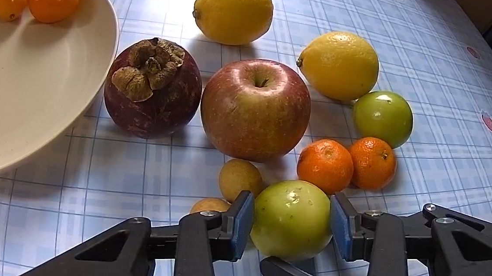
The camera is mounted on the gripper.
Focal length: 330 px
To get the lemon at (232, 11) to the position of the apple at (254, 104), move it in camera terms 0.02 metres right, 0.07 metres down and 0.06 metres back.
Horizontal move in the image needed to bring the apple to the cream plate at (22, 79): left.
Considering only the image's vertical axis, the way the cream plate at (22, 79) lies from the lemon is down.
